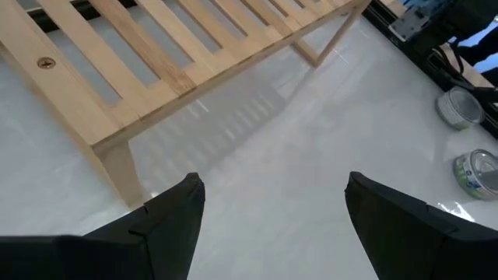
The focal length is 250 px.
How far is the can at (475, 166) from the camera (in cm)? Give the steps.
True size ≈ 8.3 cm
Edge pixels: (475, 150), (475, 197)
Apparent size = 197 - 150 = 47 px
Depth = focal length * true size / apparent size = 250 * 8.3 / 47 = 44.1 cm
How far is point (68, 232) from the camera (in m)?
0.251
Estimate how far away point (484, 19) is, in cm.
45.7
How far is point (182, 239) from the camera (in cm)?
8.0
